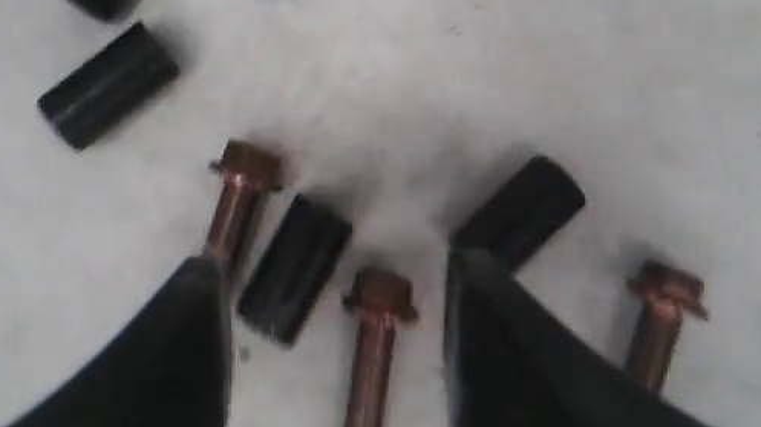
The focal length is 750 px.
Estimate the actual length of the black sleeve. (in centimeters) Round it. Taking its longest dimension, the black sleeve measures about 3 cm.
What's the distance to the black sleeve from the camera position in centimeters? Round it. From the look of it, the black sleeve is 19 cm from the camera.
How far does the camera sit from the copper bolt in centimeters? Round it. The copper bolt has a depth from the camera of 19 cm.
